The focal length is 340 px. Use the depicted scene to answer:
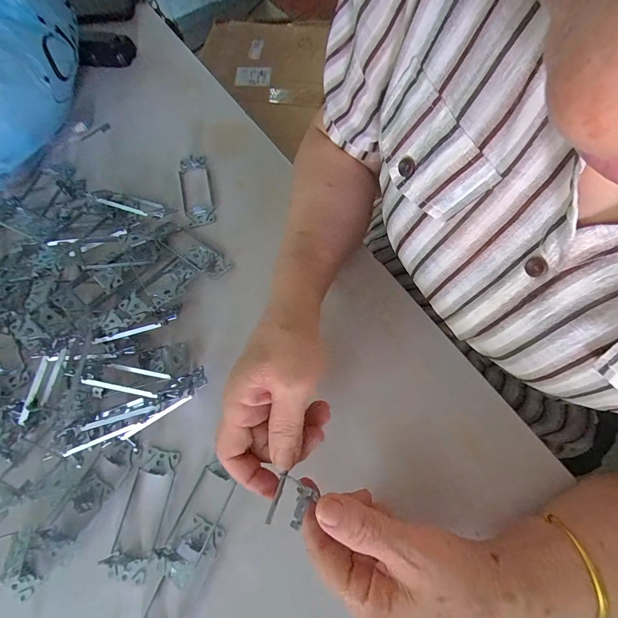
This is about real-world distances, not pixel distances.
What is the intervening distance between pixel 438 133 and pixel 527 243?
0.301 feet

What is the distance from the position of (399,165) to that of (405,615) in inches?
11.54

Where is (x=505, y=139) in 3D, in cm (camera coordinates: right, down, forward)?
(11.4, -9.8, 19.8)

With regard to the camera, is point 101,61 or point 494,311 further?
point 101,61

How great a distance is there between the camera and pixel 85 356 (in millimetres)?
338

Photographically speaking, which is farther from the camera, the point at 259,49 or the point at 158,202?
the point at 259,49

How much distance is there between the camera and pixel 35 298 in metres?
0.36

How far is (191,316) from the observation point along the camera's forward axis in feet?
1.19

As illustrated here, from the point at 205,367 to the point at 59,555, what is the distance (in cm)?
19.6

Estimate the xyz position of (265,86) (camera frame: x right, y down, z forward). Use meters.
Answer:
(-0.131, -0.673, 1.036)

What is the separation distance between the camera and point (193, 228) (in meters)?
0.41

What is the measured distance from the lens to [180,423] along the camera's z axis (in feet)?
1.09

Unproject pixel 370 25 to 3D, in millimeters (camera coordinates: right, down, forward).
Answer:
(43, -200, 242)

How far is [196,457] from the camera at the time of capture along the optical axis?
32.3cm

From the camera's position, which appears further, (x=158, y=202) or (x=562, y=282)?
(x=158, y=202)

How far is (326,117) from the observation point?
0.34m

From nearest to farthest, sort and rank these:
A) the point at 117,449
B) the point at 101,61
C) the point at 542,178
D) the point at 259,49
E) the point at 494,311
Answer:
the point at 542,178 → the point at 494,311 → the point at 117,449 → the point at 101,61 → the point at 259,49

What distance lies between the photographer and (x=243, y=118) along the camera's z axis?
47.1 centimetres

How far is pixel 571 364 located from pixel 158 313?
13.78 inches

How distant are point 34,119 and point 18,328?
0.892 ft

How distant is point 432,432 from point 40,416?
0.38m

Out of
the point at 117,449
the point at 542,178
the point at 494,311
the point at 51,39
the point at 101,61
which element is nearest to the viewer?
the point at 542,178

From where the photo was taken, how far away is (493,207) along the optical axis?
0.23 m
